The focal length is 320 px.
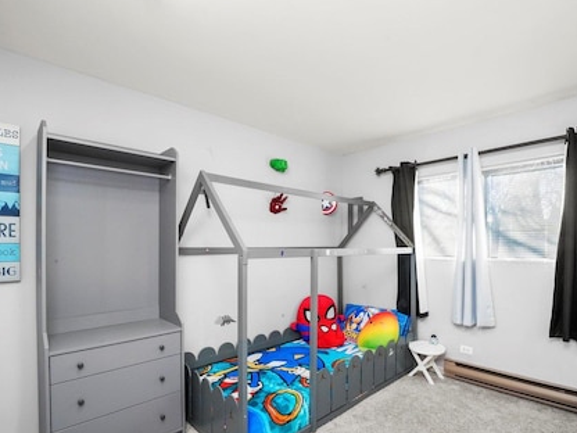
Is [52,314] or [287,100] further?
[287,100]

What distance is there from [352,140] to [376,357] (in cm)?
231

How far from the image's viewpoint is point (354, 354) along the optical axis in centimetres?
271

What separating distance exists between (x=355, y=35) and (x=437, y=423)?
2607mm

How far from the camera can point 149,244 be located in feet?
8.77

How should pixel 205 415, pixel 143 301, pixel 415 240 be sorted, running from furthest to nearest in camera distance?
pixel 415 240 > pixel 143 301 > pixel 205 415

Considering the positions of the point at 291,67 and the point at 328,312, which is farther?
the point at 328,312

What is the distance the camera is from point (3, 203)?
224 cm

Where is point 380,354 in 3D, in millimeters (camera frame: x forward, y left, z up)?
(2688, -843, -1239)

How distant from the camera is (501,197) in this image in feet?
8.66

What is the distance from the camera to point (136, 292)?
2.60 metres

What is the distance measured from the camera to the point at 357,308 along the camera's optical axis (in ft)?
11.4

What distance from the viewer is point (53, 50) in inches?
91.2

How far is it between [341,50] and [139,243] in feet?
6.45

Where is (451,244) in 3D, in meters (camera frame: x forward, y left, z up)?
(3.01, -1.67, -0.29)

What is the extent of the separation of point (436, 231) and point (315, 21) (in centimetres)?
227

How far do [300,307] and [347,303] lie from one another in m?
0.71

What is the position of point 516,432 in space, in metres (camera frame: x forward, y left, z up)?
(1.88, -1.58, -1.49)

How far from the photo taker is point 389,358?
2.77 m

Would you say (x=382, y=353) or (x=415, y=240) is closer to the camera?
(x=382, y=353)

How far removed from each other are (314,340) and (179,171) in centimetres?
177

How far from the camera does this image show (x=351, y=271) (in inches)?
154

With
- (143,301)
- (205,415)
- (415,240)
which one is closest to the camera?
(205,415)
